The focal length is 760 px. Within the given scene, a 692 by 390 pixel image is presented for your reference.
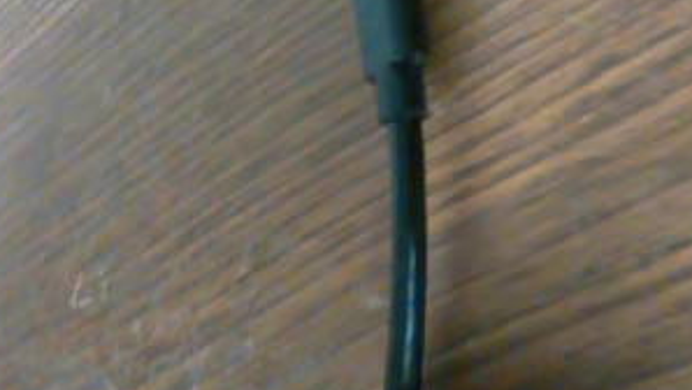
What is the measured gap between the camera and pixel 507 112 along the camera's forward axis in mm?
105

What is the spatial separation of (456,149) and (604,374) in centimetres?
3.7

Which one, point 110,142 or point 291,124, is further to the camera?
point 110,142

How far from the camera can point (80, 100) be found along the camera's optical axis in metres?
0.15

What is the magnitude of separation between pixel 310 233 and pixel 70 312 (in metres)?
0.06

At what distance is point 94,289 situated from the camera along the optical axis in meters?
0.14

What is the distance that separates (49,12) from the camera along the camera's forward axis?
159 millimetres

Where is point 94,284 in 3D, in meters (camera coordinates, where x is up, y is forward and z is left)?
(-0.016, 0.144, 0.046)

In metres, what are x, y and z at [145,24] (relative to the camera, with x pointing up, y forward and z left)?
(0.032, 0.144, 0.037)

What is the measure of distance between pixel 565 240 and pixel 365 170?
33 mm

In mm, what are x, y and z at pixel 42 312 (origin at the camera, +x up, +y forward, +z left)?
(-22, 151, 58)

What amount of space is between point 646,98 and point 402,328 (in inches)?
1.71

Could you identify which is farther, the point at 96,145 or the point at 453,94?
the point at 96,145

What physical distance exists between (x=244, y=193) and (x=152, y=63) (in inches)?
1.34

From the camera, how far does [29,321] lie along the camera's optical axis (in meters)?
0.15

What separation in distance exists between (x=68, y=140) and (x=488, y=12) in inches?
3.48

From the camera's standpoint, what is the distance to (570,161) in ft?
0.33

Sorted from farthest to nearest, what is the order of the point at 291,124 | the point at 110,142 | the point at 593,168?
the point at 110,142 → the point at 291,124 → the point at 593,168

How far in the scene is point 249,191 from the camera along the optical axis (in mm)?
127

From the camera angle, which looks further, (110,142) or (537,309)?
(110,142)

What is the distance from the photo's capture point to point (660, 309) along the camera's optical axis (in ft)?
0.30

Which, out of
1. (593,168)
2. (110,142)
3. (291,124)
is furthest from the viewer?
(110,142)

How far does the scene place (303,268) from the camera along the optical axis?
12.0cm
